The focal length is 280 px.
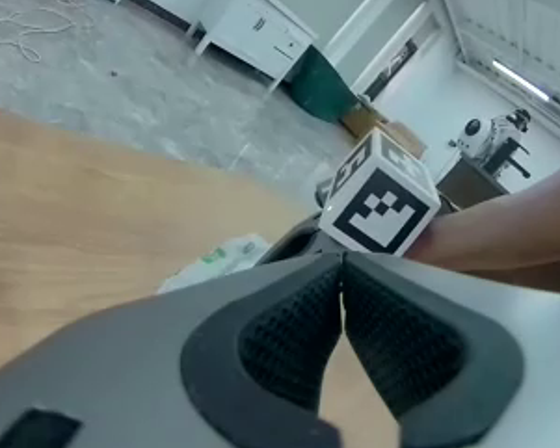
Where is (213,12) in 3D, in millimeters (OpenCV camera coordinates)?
(-688, -1786, 2020)

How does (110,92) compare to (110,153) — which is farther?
(110,92)

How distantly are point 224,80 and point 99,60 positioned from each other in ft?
3.658

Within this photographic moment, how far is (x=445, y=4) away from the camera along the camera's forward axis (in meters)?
2.994

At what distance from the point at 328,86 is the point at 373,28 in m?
1.509

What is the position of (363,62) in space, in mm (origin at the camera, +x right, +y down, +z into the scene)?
(1270, -2483, 3740)

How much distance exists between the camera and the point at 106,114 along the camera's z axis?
103.6cm

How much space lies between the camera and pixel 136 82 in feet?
4.260

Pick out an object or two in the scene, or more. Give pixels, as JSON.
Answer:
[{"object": "pack", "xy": [213, 259]}]

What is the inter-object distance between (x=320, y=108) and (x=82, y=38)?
258.6 cm

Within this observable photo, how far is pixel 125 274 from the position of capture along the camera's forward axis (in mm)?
282

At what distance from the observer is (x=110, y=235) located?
0.295 metres

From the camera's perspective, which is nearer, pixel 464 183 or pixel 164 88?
pixel 464 183

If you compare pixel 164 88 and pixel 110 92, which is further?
pixel 164 88

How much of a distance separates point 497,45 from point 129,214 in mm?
5097

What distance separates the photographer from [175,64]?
1730 millimetres

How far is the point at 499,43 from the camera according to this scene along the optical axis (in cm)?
288.4

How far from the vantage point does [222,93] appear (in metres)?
1.917
